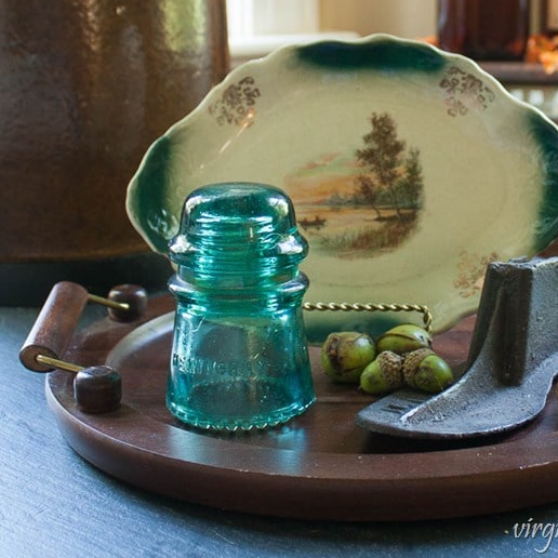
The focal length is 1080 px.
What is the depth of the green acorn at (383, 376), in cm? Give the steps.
Endpoints: (382, 351), (382, 395)
Real span ≈ 2.2 cm
Apparent span = 395 − 351 = 44 px
Distance = focal length × real span / apparent span = 1080 × 2.2 / 44 = 54.0 cm
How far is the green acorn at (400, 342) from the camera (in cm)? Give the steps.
Endpoints: (376, 349), (430, 334)
Real span ≈ 2.9 cm
Apparent span = √((430 − 376)² + (349 − 334)²) = 56 px
Distance = focal length × real span / apparent span = 1080 × 2.9 / 56 = 55.9 cm
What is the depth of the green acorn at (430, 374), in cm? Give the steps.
Endpoints: (402, 371), (452, 371)
Real span ≈ 2.4 cm
Apparent span = 452 − 402 = 50 px
Distance = focal length × real span / apparent span = 1080 × 2.4 / 50 = 51.8 cm
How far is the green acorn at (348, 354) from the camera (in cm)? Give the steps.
Endpoints: (320, 355), (375, 355)
Real span ≈ 2.9 cm
Apparent span = 375 − 320 = 55 px
Distance = focal length × real span / apparent span = 1080 × 2.9 / 55 = 56.9 cm
